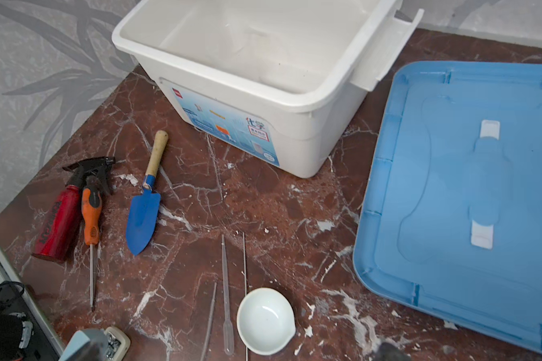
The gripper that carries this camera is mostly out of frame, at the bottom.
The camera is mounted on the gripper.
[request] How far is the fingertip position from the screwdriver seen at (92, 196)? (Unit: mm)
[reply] Something like 445 mm.
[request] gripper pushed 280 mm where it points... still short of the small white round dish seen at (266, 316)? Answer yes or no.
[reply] no
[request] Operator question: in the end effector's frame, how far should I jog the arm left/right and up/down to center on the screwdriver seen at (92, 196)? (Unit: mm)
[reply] The in-plane displacement from the gripper axis to the screwdriver seen at (92, 196) amounts to 236 mm to the left and 118 mm down.
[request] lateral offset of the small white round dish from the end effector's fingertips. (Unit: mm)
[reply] Around 42 mm to the right.
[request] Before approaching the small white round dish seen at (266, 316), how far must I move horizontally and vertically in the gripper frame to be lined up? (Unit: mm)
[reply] You'd move 42 mm to the right and 173 mm down.
